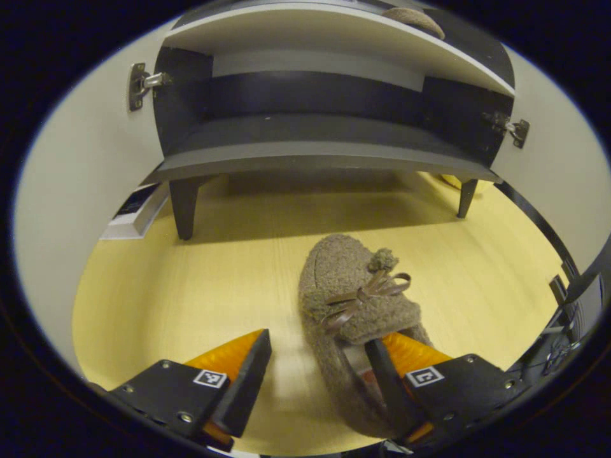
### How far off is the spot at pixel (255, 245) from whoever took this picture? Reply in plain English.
253 mm, roughly.

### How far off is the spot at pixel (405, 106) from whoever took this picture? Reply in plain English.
358 mm, roughly.

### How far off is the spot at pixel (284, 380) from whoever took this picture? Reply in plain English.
132 mm, roughly.

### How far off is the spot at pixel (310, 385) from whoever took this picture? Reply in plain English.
129 mm, roughly.

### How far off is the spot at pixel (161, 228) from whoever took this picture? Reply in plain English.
266 mm, roughly.

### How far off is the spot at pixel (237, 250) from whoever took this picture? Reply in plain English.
246 mm, roughly.

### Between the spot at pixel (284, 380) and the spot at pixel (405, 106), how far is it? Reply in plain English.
Straight line: 594 mm.

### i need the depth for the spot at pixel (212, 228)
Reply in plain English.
It's 271 mm away.

